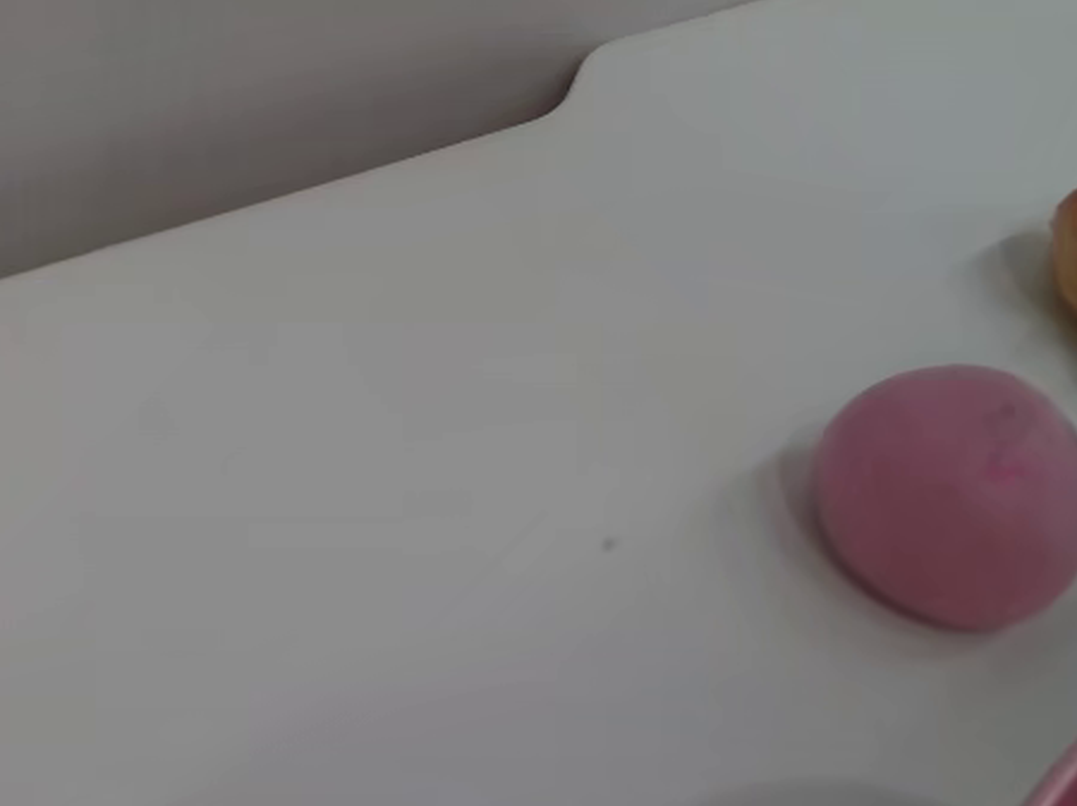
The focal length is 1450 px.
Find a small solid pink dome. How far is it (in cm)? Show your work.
Position in the image: (960, 496)
Opposite edges: (857, 397), (1057, 597)
Span in pixels = sqrt((1057 - 857)^2 + (597 - 397)^2) = 283 px
Real span: about 6.4 cm
Distance from the camera = focal length * real span / span in pixels = 1450 * 6.4 / 283 = 32.8 cm
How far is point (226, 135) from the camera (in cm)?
39.9
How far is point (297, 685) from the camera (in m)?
0.289
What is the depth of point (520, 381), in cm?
36.8
